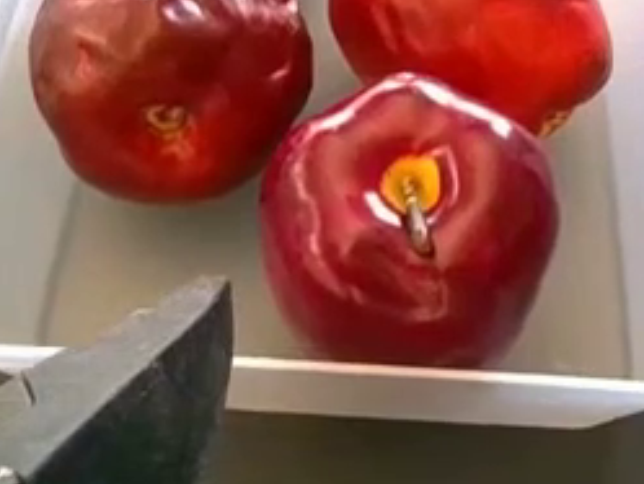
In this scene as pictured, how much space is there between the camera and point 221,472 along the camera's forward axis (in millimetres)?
226

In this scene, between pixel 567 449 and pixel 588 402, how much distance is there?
0.04 metres

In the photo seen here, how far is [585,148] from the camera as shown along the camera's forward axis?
10.16 inches

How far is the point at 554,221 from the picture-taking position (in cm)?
18.7

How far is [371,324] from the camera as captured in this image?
180 mm

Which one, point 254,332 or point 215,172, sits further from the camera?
point 254,332

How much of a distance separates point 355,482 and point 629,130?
0.433 feet

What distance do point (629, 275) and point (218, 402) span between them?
166 mm

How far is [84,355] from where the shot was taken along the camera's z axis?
8.5 centimetres

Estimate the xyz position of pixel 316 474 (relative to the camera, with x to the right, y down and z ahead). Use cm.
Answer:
(-0.1, 6.1, 22.5)

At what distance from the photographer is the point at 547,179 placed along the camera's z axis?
186mm

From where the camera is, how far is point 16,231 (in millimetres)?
239

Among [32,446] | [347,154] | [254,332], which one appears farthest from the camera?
[254,332]

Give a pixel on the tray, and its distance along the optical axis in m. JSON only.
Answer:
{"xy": [316, 384], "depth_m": 0.194}

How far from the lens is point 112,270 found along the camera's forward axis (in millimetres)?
250

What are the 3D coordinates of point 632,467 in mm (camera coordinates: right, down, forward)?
(83, 60, 222)

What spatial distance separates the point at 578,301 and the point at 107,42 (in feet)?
0.47

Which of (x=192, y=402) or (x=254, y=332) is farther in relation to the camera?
(x=254, y=332)
